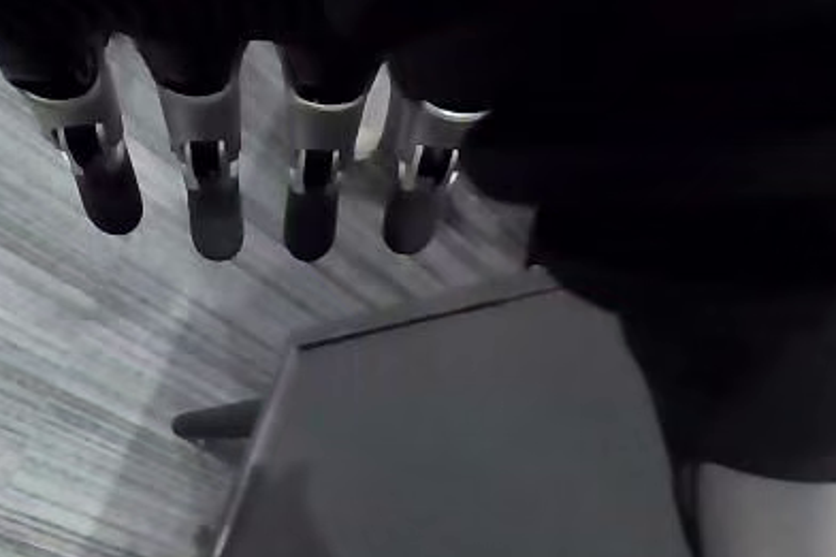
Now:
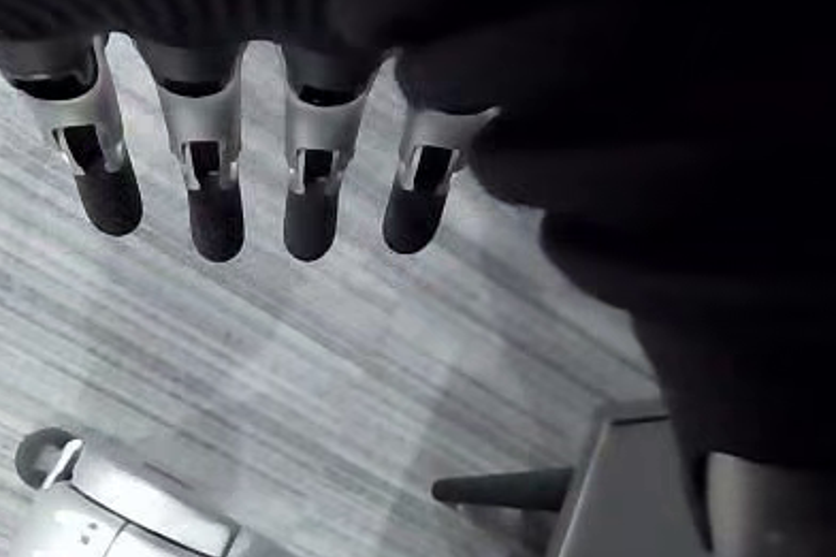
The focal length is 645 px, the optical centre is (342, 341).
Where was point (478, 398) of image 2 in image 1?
[221, 331]
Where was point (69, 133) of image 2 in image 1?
on the gripper
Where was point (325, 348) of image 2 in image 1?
[48, 275]
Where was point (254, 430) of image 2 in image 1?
out of view
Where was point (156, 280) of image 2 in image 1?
out of view
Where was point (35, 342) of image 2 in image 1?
out of view
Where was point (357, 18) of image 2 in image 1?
on the gripper
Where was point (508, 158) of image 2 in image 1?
on the gripper
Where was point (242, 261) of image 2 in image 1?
out of view
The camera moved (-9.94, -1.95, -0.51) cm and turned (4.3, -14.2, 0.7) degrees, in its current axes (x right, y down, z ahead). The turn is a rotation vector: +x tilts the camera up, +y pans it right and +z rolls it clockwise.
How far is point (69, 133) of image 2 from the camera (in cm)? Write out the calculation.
In image 1: it moves with the camera, so can't triangulate
Depth ≈ 13.7 cm
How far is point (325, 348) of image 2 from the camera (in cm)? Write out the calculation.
In image 1: (48, 275)
Lens distortion: small
Without the rotation = (48, 275) rotated by (-4.3, 14.2, -0.7) degrees = (225, 329)
Parallax in x = 225 - 325 = -100 px
Pixels from centre = 225 - 342 = -117 px
Depth = (focal length × move right - pixels from centre × move ahead) / parallax = (645 × (-9.94) - (-117) × (-0.51)) / (-100) = (-6411.3 - 59.67) / (-100) = -6470.97 / (-100) = 64.7 cm
